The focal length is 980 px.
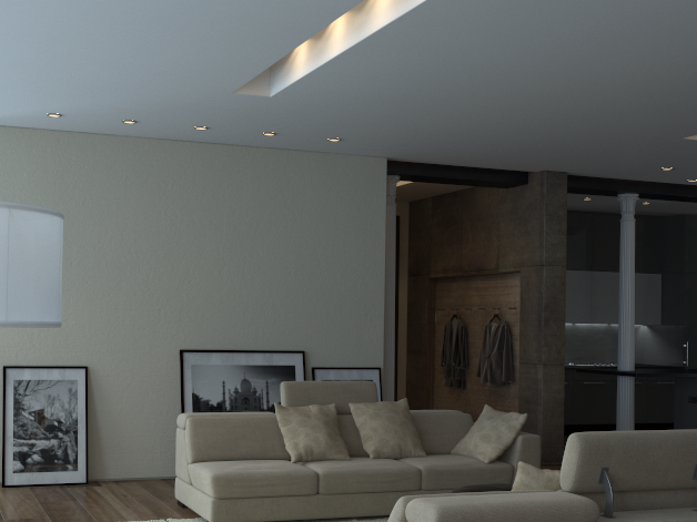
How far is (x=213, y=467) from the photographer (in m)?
6.64

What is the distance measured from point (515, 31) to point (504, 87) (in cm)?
125

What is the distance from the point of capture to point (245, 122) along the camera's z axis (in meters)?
7.92

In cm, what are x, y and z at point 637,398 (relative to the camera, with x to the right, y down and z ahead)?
(384, 184, 1344)

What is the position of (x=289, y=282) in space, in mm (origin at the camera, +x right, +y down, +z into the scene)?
(-548, 195, 9051)

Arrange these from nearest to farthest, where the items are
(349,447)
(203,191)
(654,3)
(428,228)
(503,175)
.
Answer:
(654,3) → (349,447) → (203,191) → (503,175) → (428,228)

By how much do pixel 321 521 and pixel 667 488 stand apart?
2.90m

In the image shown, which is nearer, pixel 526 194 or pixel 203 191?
pixel 203 191

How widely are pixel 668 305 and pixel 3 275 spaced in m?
12.5

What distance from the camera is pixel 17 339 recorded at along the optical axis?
802 centimetres

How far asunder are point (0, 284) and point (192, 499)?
14.1 ft

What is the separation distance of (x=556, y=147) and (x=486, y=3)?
13.6 feet

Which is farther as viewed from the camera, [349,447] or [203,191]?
[203,191]

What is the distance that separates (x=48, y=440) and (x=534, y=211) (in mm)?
5412

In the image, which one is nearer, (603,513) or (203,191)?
(603,513)

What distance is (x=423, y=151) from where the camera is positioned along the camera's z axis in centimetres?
919

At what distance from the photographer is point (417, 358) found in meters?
12.5

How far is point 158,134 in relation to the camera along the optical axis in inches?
332

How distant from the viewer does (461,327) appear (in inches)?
460

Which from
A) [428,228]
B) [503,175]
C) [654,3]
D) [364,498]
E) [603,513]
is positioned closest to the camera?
[603,513]

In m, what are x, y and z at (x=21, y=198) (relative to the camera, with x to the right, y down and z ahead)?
(-2.74, -0.53, 8.09)

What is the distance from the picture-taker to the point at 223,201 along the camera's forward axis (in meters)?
8.83

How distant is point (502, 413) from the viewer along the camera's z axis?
25.2ft
